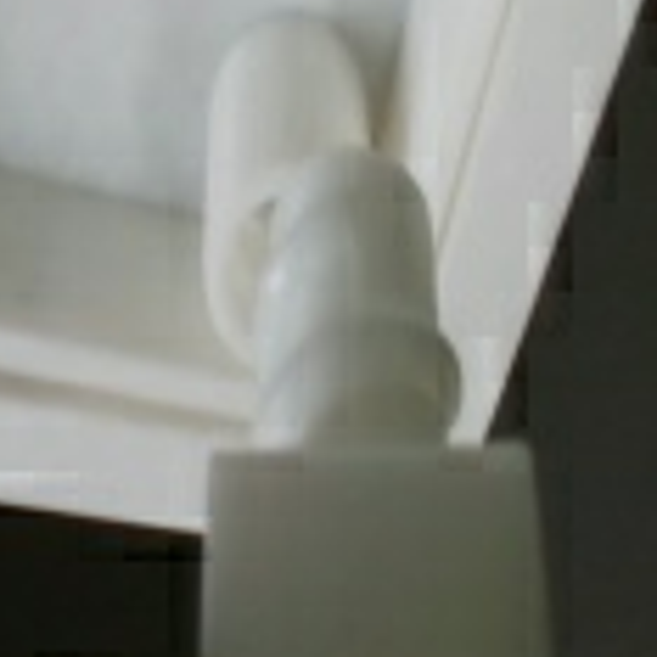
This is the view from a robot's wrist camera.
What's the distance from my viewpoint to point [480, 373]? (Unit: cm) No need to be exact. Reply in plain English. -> From where the picture was taken, point [480, 373] is about 18 centimetres away.
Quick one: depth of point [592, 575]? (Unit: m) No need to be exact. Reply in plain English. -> Point [592, 575] has a depth from the camera of 0.27 metres.
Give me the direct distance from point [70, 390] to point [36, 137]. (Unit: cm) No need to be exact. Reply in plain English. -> Going straight from point [70, 390] to point [36, 137] covers 3 centimetres.
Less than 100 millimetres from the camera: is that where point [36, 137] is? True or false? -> false
